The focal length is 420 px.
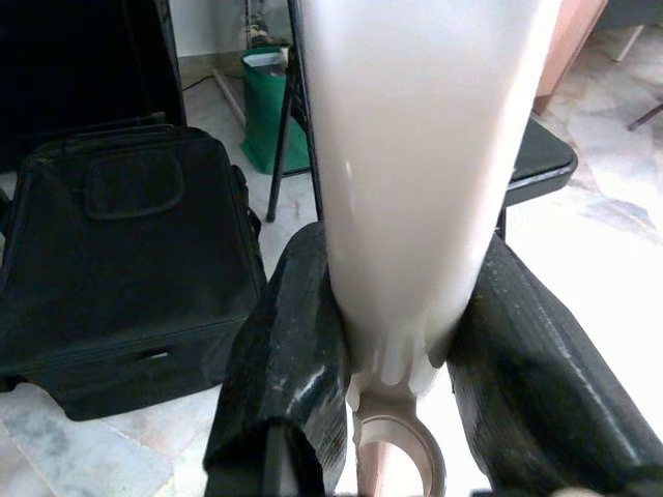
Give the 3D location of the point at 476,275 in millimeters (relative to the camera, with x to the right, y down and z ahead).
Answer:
(20, 5, 61)

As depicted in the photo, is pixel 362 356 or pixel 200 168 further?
pixel 200 168

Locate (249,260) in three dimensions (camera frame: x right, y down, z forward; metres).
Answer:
(-0.137, 0.034, 0.656)

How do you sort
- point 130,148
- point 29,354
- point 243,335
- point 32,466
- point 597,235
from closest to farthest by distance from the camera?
point 243,335, point 29,354, point 32,466, point 130,148, point 597,235

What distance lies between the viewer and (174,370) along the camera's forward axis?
64.4cm

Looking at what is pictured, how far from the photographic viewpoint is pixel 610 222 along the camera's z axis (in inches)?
47.58

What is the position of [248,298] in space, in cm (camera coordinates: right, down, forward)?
(-12.8, 8.7, 60.2)

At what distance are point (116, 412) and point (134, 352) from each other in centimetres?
21.7

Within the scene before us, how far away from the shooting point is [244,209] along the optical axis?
0.76 metres

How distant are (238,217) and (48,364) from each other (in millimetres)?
345

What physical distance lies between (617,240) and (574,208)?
142 millimetres

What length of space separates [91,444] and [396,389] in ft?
2.61

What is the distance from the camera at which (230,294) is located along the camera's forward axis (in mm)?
605

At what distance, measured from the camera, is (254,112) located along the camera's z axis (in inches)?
40.98

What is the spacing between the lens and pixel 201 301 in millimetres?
593

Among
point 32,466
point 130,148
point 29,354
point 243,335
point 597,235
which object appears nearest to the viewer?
point 243,335

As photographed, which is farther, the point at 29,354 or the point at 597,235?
the point at 597,235

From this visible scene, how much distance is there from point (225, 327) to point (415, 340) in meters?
0.56

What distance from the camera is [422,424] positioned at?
2.98 inches

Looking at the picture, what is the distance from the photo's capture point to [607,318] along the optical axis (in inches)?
38.20

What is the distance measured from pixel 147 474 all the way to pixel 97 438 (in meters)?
0.11

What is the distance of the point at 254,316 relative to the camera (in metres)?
0.06
